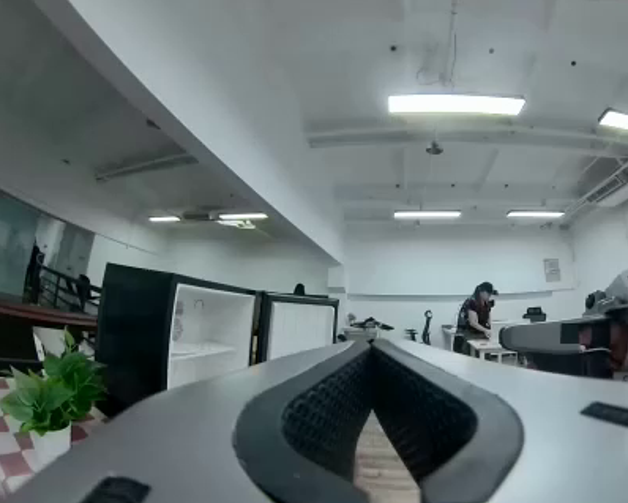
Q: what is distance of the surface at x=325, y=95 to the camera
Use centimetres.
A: 260.2
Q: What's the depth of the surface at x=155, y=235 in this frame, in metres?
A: 5.387
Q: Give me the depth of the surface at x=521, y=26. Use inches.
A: 43.6
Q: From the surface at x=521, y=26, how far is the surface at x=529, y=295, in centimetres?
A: 500.4
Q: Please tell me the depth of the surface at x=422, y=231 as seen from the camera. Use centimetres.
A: 492.9
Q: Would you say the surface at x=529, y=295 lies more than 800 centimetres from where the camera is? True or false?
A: false
